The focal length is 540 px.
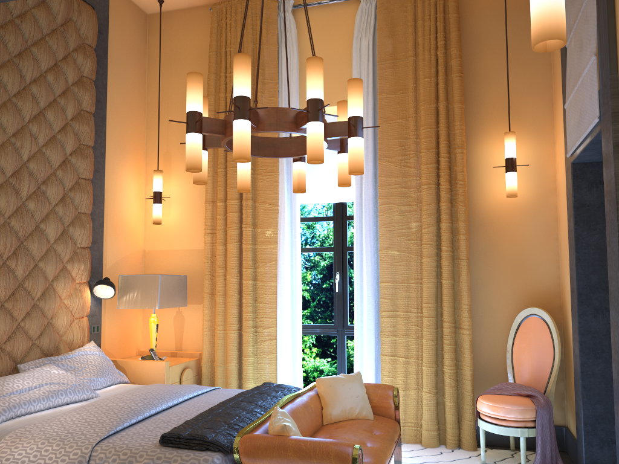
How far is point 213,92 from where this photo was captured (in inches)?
204

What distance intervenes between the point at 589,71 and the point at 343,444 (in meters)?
2.42

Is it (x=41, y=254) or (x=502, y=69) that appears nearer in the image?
(x=41, y=254)

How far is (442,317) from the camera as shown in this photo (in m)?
4.46

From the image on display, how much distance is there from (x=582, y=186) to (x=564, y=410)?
1.86 m

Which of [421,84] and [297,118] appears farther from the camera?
[421,84]

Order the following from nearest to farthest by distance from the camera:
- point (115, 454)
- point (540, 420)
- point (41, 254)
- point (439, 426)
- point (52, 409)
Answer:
1. point (115, 454)
2. point (52, 409)
3. point (540, 420)
4. point (41, 254)
5. point (439, 426)

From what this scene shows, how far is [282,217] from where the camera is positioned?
4.92m

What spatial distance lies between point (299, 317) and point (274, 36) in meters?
2.65

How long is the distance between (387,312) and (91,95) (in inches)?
124

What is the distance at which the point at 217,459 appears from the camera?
100 inches

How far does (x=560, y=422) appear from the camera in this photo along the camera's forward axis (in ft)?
14.1

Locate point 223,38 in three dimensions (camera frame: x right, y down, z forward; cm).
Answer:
(-83, -198, 518)

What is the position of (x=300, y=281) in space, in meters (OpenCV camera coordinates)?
(-0.08, 0.36, 4.94)

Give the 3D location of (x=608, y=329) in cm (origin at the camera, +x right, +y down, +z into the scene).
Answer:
(197, 57, 353)

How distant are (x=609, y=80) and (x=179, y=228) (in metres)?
3.96

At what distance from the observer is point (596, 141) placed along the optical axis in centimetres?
311

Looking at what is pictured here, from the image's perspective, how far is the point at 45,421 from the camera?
10.0 feet

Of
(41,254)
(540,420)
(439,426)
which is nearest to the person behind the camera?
(540,420)

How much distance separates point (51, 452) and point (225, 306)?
92.9 inches

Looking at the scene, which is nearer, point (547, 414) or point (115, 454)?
point (115, 454)

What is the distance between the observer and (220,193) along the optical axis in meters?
5.05

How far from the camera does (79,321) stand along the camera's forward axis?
4429 mm
